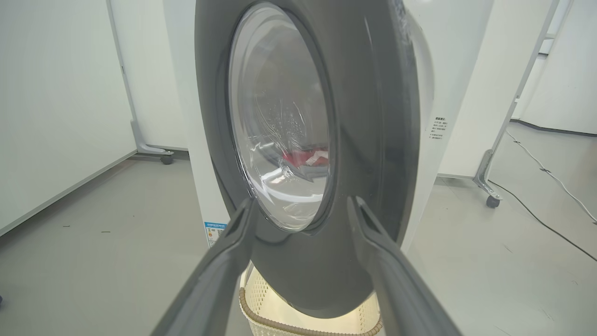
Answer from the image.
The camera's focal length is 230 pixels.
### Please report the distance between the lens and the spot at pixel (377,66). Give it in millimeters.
about 119 mm

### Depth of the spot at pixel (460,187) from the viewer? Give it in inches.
about 47.7 in

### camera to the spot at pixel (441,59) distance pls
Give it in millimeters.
about 409 mm

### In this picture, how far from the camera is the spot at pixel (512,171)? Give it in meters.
about 1.443 m

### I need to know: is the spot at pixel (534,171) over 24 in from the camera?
yes

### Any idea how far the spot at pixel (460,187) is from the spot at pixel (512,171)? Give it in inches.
about 22.9 in

